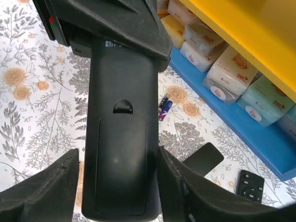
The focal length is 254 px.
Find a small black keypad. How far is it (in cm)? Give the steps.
Location: (249, 185)
Edges: (237, 183), (263, 189)
Apparent size = sqrt((263 - 237)^2 + (189 - 183)^2) = 27 px
Physical size ≈ 4.0 cm
Depth = focal length * physical size / apparent size = 254 * 4.0 / 27 = 37.6 cm
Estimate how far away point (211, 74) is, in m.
0.45
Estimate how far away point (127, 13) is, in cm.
16.7
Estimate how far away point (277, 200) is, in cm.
40.3
